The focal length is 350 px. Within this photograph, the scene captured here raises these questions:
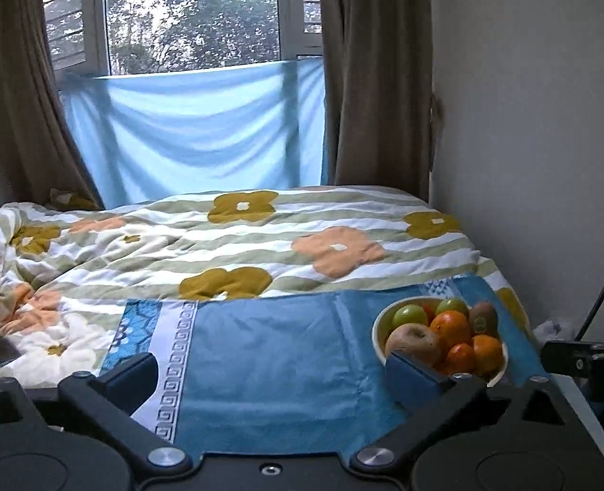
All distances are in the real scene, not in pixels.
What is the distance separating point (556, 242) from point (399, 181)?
0.94 m

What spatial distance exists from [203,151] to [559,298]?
5.368 ft

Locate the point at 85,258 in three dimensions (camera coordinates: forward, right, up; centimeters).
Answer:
(105.5, -73.9, -3.3)

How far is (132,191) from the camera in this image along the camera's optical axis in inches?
66.41

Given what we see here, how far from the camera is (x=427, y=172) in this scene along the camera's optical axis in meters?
1.64

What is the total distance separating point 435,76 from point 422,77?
63 millimetres

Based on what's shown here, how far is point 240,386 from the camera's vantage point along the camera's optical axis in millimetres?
423

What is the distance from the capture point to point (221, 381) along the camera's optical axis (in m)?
0.43

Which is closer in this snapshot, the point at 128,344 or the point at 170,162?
the point at 128,344

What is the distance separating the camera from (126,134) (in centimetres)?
155.5

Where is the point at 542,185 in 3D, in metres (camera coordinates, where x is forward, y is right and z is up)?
(0.937, 0.778, 0.207)

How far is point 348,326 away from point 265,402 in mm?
184

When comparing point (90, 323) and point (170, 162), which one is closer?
point (90, 323)

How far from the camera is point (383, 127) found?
159.9 centimetres

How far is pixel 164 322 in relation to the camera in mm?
525

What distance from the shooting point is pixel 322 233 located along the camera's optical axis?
1.19 metres

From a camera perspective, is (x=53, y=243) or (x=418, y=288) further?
(x=53, y=243)

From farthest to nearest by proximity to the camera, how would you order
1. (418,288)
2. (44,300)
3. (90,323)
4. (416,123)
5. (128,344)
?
(416,123) > (44,300) > (90,323) > (418,288) > (128,344)

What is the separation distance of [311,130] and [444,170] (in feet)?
2.25

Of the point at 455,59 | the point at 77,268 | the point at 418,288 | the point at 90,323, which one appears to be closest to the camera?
the point at 418,288

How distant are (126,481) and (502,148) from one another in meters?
1.37

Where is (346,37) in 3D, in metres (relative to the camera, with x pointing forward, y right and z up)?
(1.365, 0.214, 0.921)

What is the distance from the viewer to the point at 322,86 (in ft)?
5.39
